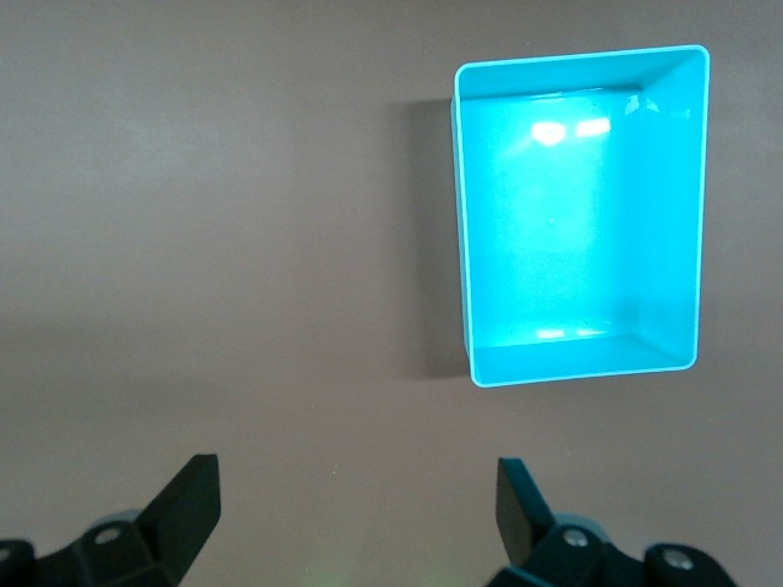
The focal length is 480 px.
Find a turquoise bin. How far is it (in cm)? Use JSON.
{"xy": [580, 149], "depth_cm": 55.0}
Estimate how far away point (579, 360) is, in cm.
53.7
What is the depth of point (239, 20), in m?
0.518
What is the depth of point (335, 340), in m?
0.590
